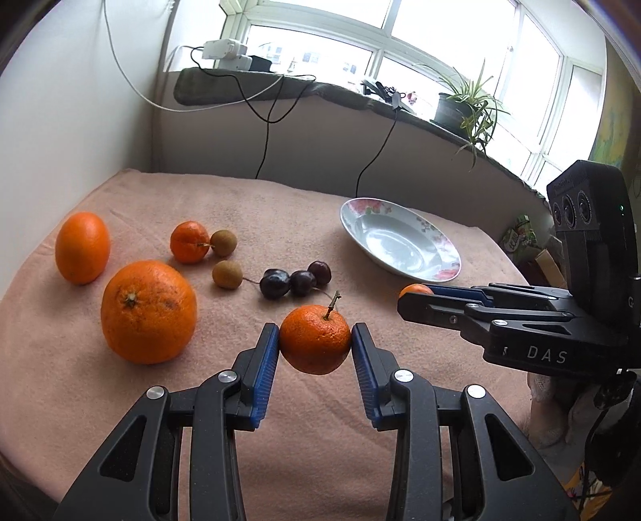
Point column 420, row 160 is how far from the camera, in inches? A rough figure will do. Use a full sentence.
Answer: From the viewpoint of this photo, point column 420, row 160 is 21 in away.
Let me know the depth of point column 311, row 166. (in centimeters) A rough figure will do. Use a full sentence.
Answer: Point column 311, row 166 has a depth from the camera of 52 cm.
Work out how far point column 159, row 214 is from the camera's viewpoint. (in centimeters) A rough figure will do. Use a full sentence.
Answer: Point column 159, row 214 is at a depth of 26 cm.
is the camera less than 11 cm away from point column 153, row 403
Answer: Yes.
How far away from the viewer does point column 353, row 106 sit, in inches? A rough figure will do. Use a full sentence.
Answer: From the lens, point column 353, row 106 is about 17 in away.
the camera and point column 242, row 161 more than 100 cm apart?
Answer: No.
